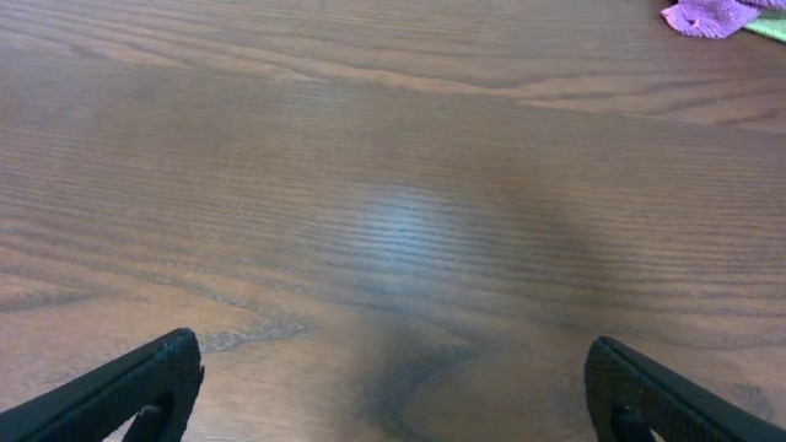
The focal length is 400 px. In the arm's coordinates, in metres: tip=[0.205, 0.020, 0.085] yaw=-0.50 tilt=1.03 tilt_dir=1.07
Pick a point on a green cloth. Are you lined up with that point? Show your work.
Green cloth: pixel (768, 25)
Going straight down, the gripper lands at: (388, 421)
Offset right in the image ≈ 0.311 m
Offset up in the image ≈ 0.299 m
Image right, in the arm's axes = (cos(yaw), sin(yaw)) = (cos(-0.50), sin(-0.50)) = (0.878, -0.479)
Image up, in the arm's axes = (-sin(yaw), cos(yaw)) = (0.479, 0.878)
Move = offset right × image right + offset up × image up = 0.311 × (0.878, -0.479) + 0.299 × (0.479, 0.878) = (0.416, 0.114) m
Target = tip + move = (0.205, 0.020) + (0.416, 0.114) = (0.621, 0.134) m
Length of the move = √(0.416² + 0.114²) = 0.431 m
Lined up (within 0.02 m)? 0.431 ≥ 0.02, so no
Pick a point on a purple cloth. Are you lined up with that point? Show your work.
Purple cloth: pixel (710, 19)
Going straight down, the gripper lands at: (388, 421)
Offset right in the image ≈ 0.263 m
Offset up in the image ≈ 0.301 m
Image right, in the arm's axes = (cos(yaw), sin(yaw)) = (cos(-0.50), sin(-0.50)) = (0.878, -0.479)
Image up, in the arm's axes = (-sin(yaw), cos(yaw)) = (0.479, 0.878)
Move = offset right × image right + offset up × image up = 0.263 × (0.878, -0.479) + 0.301 × (0.479, 0.878) = (0.375, 0.138) m
Target = tip + move = (0.205, 0.020) + (0.375, 0.138) = (0.580, 0.158) m
Length of the move = √(0.375² + 0.138²) = 0.400 m
Lined up (within 0.02 m)? 0.400 ≥ 0.02, so no
